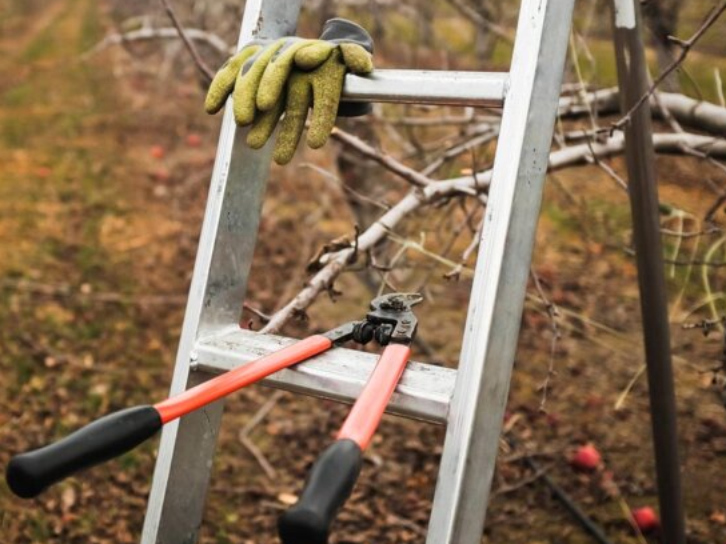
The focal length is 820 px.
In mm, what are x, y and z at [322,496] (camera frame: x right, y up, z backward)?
(-48, -264, -964)

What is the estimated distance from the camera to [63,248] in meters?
5.52

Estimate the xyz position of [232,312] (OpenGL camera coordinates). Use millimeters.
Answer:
(-253, -79, -1590)

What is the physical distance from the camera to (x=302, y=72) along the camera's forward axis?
1.47m

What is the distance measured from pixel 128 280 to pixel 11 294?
2.39ft

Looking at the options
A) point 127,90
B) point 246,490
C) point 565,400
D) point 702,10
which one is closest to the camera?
point 246,490

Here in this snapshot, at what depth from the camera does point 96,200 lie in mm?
6508

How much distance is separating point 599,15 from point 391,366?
4.88 metres

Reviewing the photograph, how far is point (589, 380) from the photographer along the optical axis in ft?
14.2

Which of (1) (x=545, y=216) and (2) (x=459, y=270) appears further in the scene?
(1) (x=545, y=216)

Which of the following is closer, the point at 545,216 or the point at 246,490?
the point at 246,490

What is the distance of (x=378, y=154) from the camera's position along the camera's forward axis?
2392mm

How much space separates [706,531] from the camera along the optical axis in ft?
10.3

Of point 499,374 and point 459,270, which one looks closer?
point 499,374

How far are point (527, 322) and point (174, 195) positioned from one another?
3.36 meters

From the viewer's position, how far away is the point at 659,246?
1.98 meters

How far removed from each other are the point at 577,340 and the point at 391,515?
201 cm

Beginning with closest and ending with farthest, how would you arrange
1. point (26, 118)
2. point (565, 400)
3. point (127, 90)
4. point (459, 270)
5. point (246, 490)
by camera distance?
point (459, 270)
point (246, 490)
point (565, 400)
point (26, 118)
point (127, 90)

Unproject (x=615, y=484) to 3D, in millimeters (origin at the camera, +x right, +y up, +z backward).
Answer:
(1034, -872, -3415)

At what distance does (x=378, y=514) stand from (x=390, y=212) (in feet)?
4.99

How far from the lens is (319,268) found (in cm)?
220

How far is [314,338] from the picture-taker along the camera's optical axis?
4.69 ft

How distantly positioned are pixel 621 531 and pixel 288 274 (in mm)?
2931
